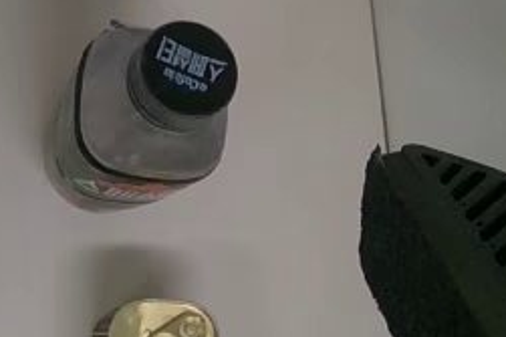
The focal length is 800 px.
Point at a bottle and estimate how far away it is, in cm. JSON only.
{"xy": [140, 130], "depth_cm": 31.6}
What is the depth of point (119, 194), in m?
0.364
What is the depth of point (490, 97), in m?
0.420
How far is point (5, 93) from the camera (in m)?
0.445
